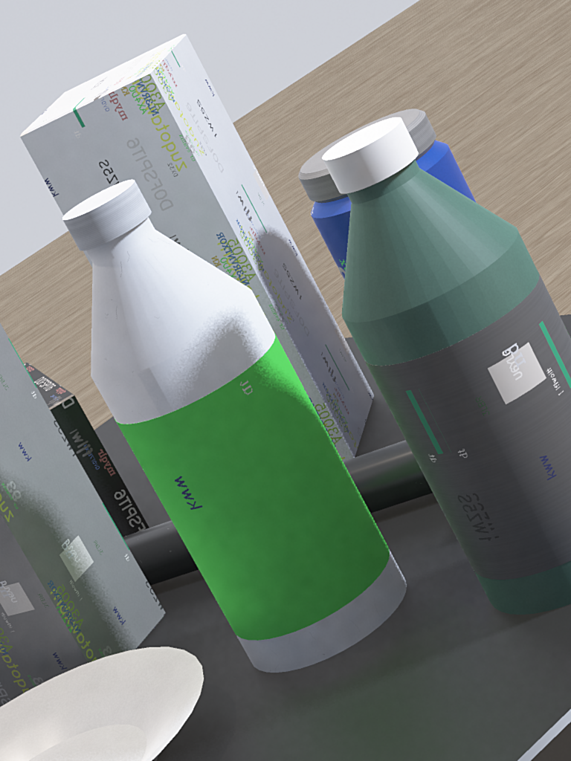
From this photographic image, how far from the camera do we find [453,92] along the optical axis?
16.820ft

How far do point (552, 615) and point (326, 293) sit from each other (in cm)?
324.2

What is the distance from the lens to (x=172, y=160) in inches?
36.66

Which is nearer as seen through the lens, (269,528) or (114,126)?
(269,528)

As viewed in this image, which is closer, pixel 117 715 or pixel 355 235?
pixel 355 235

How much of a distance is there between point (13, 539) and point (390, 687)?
18.8 centimetres

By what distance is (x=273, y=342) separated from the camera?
0.775m

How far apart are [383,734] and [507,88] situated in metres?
4.254

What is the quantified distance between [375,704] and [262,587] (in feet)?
0.235

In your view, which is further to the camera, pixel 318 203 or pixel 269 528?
pixel 318 203

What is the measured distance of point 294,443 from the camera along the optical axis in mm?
770

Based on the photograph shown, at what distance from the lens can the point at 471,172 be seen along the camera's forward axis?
428.0 cm

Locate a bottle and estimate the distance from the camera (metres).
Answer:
[230,442], 0.759 metres

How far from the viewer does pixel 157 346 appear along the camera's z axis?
75.1cm

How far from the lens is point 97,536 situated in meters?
0.884

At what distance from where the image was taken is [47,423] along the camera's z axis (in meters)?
0.876

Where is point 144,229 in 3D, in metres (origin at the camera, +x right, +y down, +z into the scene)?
(-0.051, -0.055, 0.763)

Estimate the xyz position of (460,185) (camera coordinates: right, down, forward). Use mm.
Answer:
(77, -86, 927)
